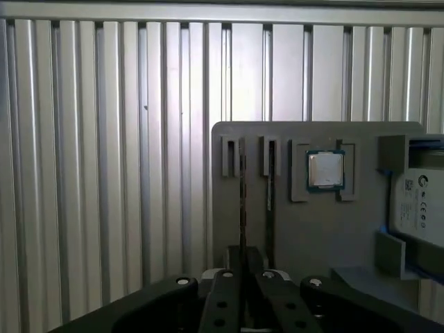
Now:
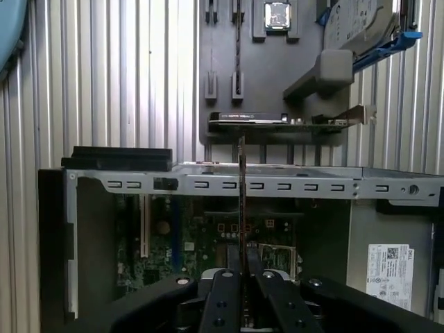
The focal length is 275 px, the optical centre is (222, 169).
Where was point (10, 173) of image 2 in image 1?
out of view
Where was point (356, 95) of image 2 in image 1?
hidden
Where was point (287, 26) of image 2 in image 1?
[339, 183]
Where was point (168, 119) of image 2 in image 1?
hidden
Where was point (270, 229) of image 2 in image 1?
out of view
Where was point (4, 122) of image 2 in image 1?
out of view
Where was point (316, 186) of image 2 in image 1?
out of view
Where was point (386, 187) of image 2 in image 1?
out of view
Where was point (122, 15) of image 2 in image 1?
[102, 166]
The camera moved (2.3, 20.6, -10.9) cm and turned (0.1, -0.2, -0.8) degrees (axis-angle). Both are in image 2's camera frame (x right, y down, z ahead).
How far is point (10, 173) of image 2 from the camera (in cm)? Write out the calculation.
Match in image 1: out of view, so can't triangulate
Depth ≈ 37.9 cm
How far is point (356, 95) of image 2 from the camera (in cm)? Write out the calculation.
Match in image 1: hidden, so can't triangulate
Depth ≈ 38.9 cm
